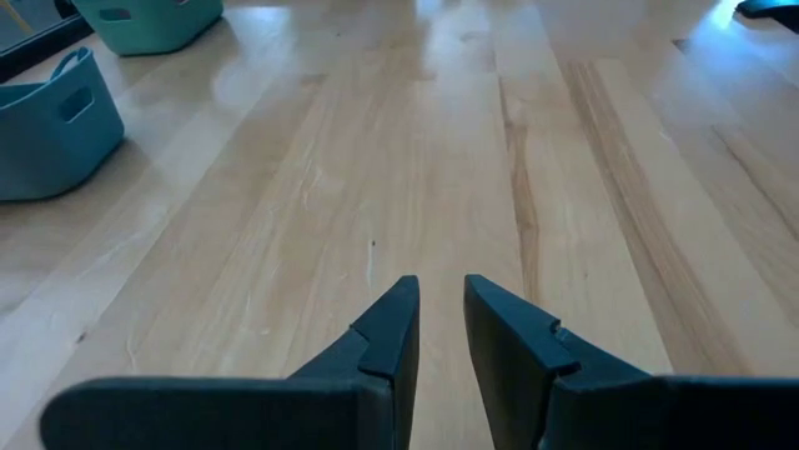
approach-axis distance from fingertips to the teal basket @ <63, 129>: 14.4 centimeters
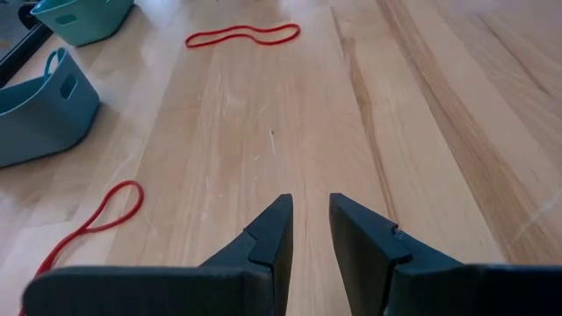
approach-axis distance from fingertips to the blue basket @ <49, 104>: 15.1 centimeters
